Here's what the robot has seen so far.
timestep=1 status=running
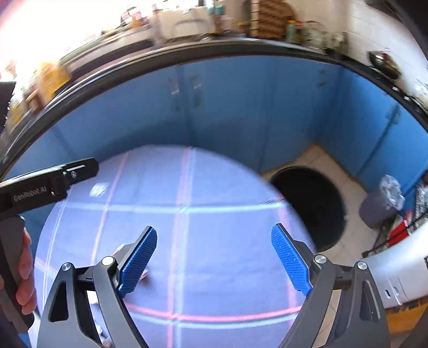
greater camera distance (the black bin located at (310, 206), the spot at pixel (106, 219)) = black bin located at (310, 206)
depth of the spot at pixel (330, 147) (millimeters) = 1091
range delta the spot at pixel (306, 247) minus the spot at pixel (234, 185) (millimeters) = -195
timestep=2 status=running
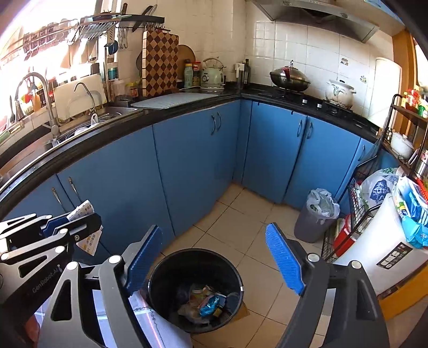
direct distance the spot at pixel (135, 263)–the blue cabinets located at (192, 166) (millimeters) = 768
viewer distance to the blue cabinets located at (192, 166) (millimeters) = 829
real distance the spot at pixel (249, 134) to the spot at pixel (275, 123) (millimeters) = 217
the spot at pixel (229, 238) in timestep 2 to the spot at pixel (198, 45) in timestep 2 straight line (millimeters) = 1581
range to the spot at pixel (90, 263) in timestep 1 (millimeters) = 194
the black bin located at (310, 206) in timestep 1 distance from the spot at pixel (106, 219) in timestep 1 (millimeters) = 524
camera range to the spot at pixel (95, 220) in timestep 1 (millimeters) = 245
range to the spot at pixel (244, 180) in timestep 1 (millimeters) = 279
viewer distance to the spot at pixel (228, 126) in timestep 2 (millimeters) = 988
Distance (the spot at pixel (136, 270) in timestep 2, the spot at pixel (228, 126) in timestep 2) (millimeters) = 1004
